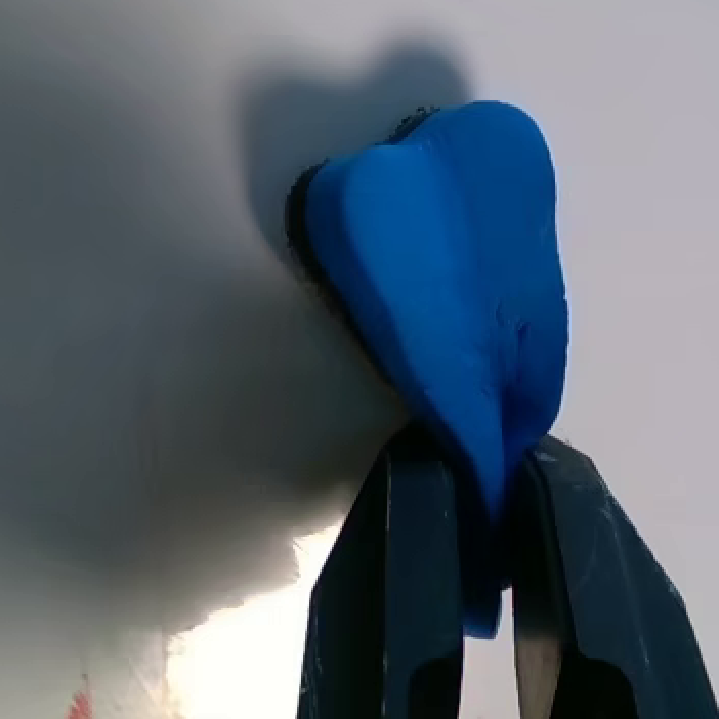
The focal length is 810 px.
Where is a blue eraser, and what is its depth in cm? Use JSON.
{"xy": [427, 226], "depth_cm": 10.0}
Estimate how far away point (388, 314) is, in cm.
10.1
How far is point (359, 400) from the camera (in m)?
0.129
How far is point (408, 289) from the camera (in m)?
0.101
